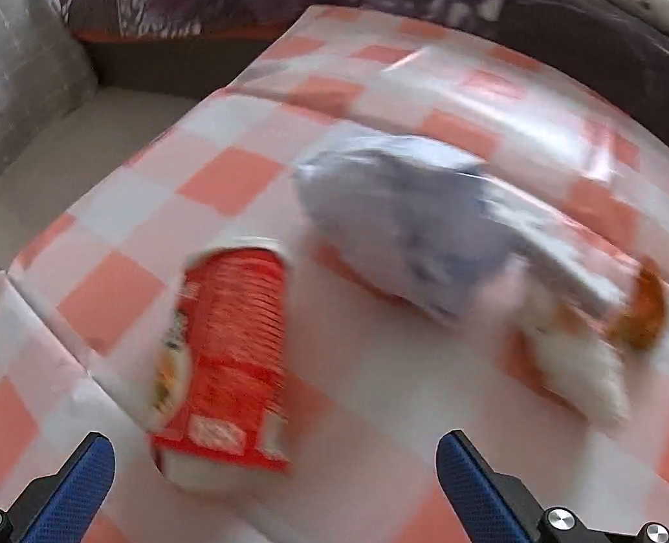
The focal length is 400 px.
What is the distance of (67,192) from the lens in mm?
721

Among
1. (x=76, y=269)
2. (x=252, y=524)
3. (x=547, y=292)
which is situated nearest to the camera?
(x=252, y=524)

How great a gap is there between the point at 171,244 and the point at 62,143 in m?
0.945

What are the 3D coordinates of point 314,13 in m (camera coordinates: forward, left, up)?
(0.451, 0.013, 0.346)

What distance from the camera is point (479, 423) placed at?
160 millimetres

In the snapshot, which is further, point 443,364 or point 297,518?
point 443,364

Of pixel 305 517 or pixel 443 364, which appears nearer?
pixel 305 517

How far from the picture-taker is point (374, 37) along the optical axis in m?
0.387

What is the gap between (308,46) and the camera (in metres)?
0.396

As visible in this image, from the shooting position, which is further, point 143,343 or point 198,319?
point 143,343

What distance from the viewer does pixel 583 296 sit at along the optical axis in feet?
0.490

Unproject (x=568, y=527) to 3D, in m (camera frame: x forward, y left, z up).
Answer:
(0.060, -0.052, -0.049)

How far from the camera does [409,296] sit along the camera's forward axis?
6.59 inches

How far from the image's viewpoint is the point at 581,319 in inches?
6.11

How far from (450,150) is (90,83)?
1242 mm

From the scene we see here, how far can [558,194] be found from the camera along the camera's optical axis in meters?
0.233

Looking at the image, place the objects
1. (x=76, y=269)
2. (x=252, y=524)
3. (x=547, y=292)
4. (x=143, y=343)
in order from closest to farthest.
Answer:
(x=252, y=524) → (x=547, y=292) → (x=143, y=343) → (x=76, y=269)

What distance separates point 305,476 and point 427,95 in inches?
11.21

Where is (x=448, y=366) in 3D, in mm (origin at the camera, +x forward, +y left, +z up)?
(176, -53, -42)

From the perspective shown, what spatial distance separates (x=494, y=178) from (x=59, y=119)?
1.222 meters

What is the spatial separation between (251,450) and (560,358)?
0.135m

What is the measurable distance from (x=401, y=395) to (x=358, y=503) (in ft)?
0.167

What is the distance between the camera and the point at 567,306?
15.7 cm
